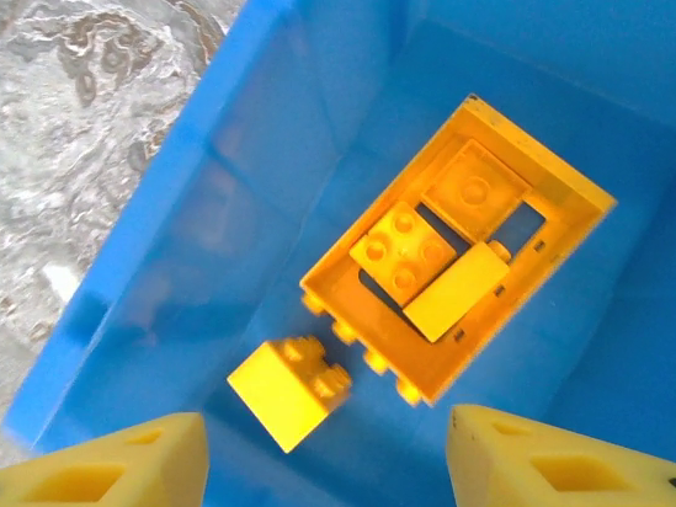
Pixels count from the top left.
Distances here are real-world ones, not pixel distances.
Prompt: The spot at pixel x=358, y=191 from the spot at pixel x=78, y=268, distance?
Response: Taking depth into account, the spot at pixel x=358, y=191 and the spot at pixel x=78, y=268 are 5.5 inches apart.

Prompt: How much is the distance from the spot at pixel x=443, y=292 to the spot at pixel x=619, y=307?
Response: The Euclidean distance from the spot at pixel x=443, y=292 to the spot at pixel x=619, y=307 measures 2.8 inches.

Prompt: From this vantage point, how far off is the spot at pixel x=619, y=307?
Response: The spot at pixel x=619, y=307 lies at roughly 7.4 inches from the camera.

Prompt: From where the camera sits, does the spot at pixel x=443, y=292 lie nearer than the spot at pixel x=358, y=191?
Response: Yes

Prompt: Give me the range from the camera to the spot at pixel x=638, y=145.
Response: Measured from the camera, the spot at pixel x=638, y=145 is 8.0 inches away.

